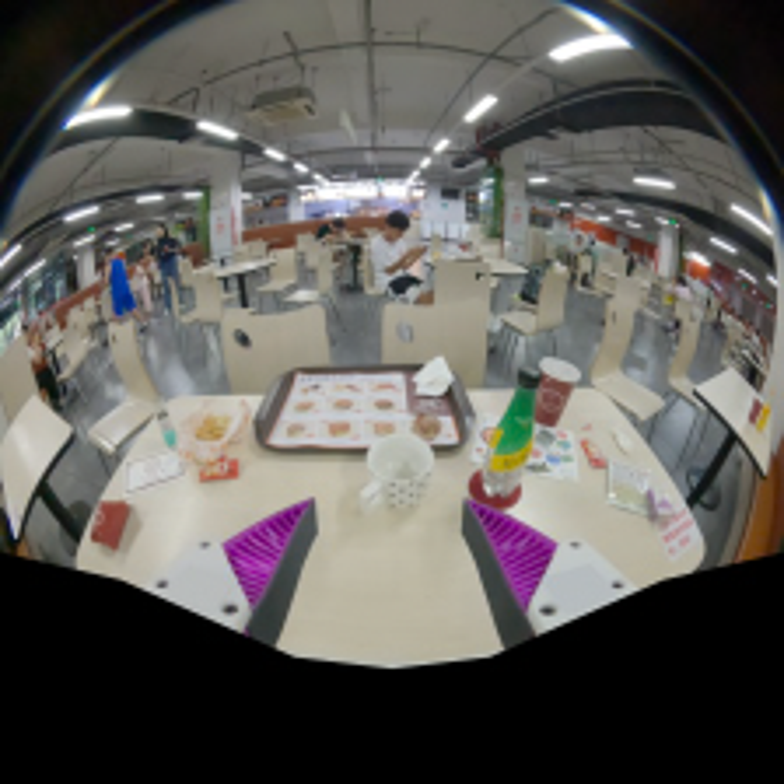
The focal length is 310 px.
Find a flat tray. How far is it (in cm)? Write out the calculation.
Location: (341, 411)
Endpoints: (260, 407), (470, 407)
Apparent span = 470 - 260 = 210 px
Physical span ≈ 43.3 cm
Distance from the camera = focal length × physical span / apparent span = 310 × 43.3 / 210 = 63.9 cm
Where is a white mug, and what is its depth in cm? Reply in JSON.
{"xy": [397, 470], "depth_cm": 46.0}
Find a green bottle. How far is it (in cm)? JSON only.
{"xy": [512, 439], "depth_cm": 37.3}
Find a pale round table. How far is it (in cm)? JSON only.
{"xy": [369, 603], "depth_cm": 30.4}
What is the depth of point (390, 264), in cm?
252.9
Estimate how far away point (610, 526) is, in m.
0.365
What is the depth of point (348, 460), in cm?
52.1
